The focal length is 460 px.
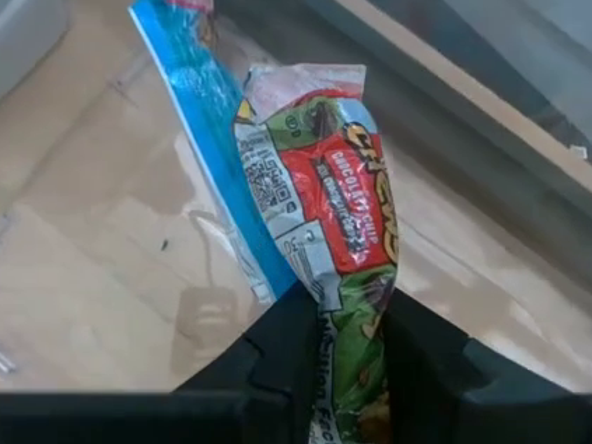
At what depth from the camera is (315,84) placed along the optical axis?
9.6 centimetres

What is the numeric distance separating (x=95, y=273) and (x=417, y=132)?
0.120m

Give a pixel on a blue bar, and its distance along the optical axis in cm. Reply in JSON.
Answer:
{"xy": [199, 132], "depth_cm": 11.5}

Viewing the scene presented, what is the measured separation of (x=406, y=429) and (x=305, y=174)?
5.2 cm

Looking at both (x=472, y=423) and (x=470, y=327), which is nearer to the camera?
(x=472, y=423)

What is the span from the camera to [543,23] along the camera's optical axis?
0.496 feet

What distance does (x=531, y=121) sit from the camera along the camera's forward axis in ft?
0.480

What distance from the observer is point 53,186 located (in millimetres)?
160

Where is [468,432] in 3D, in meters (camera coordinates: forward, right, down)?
(0.061, 0.024, 0.029)

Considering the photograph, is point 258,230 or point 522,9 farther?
point 522,9

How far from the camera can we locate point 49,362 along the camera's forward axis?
0.154m

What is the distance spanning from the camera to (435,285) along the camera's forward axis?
0.149 m

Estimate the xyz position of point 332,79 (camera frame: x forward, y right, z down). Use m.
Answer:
(0.098, 0.008, -0.031)

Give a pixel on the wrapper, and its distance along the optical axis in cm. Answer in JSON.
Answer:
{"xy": [349, 293], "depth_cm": 8.4}

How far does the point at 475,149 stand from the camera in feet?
0.486

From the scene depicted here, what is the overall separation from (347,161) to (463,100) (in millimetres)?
77

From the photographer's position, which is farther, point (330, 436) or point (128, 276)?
point (128, 276)

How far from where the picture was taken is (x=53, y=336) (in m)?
0.155

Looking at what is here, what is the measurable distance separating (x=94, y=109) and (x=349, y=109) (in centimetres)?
10.9
